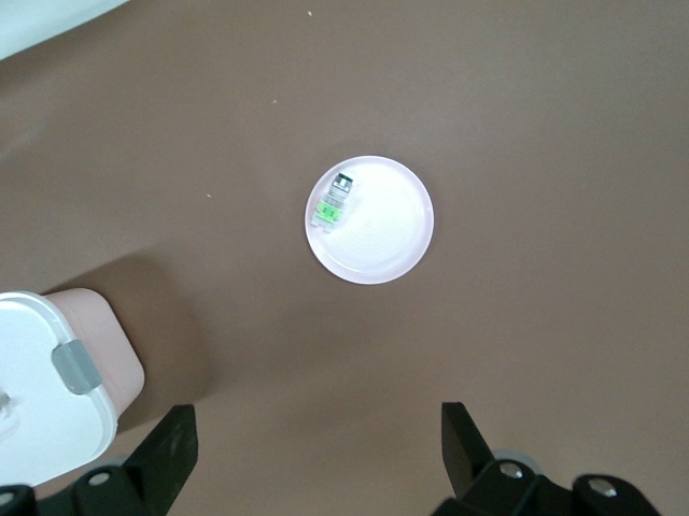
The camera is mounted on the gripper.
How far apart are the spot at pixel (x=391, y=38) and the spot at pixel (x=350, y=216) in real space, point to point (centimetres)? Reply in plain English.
A string stretched from the spot at pixel (x=391, y=38) to the spot at pixel (x=350, y=216) would measure 25.5 cm.
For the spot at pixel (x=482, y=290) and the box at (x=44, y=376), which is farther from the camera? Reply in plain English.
Comparing the spot at pixel (x=482, y=290) with the box at (x=44, y=376), the object at greater depth is the spot at pixel (x=482, y=290).
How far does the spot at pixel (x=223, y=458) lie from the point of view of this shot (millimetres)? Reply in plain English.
The camera sees the spot at pixel (x=223, y=458) at a depth of 686 mm.
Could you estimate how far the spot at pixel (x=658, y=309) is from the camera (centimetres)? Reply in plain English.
Along the camera's viewing axis, the spot at pixel (x=658, y=309) is 62.2 cm out.
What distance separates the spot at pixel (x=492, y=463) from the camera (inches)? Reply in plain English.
The depth of the spot at pixel (x=492, y=463) is 4.3 in.
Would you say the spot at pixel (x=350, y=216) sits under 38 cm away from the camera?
no
